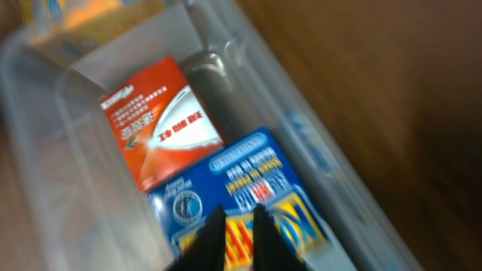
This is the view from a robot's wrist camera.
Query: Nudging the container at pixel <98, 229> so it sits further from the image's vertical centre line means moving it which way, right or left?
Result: Left
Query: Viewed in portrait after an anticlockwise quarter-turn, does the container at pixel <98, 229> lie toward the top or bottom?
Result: Bottom
